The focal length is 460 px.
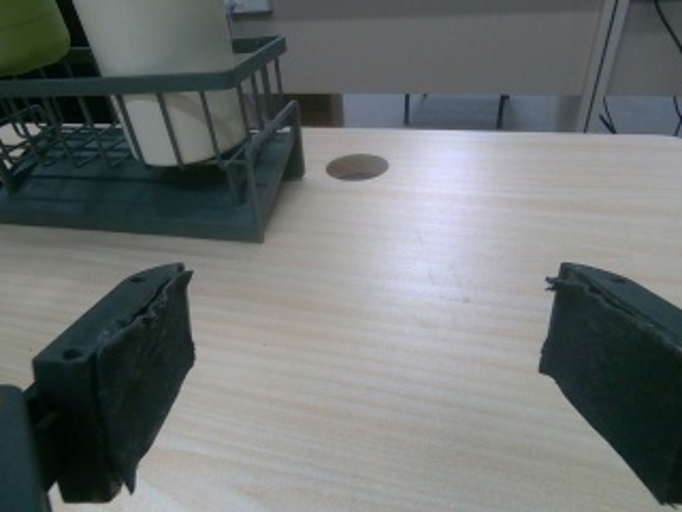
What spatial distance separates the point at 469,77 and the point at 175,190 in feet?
4.56

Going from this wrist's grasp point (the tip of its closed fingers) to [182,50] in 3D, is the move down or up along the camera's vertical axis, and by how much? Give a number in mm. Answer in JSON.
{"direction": "up", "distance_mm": 121}

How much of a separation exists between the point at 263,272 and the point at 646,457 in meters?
0.22

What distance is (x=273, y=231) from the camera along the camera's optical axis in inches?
12.00

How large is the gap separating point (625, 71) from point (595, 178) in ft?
4.30

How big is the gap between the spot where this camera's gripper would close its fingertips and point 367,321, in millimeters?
120

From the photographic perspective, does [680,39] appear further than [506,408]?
Yes

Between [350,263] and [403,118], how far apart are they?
2.12 m

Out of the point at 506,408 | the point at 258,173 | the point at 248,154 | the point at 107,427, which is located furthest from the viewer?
the point at 258,173

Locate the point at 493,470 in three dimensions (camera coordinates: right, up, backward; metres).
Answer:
(0.054, -0.076, -0.164)

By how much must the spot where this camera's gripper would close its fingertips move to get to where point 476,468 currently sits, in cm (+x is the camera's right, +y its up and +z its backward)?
(4.3, -6.7, -5.3)

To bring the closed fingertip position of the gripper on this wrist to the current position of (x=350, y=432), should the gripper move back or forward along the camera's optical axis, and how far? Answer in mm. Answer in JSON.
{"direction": "forward", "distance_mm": 67}

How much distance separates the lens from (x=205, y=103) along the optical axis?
0.848 ft

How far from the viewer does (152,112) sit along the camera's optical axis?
261 mm

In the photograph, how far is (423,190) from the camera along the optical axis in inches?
13.27

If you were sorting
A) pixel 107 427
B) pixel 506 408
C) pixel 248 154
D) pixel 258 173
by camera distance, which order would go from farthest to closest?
pixel 258 173
pixel 248 154
pixel 506 408
pixel 107 427

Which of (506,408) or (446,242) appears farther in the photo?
(446,242)

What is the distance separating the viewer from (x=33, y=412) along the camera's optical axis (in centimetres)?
6.3

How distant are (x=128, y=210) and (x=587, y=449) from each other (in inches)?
11.46

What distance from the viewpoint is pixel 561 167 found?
355 millimetres

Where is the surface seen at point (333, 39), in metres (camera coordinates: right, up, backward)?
(-0.025, 0.713, -1.522)

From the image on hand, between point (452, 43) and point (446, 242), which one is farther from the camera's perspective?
point (452, 43)

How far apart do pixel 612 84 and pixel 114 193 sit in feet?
5.01

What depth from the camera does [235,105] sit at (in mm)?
281

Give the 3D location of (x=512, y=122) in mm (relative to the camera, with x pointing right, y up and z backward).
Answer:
(777, 605, -2124)

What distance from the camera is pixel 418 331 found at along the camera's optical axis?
0.22 m

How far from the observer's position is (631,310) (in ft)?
0.25
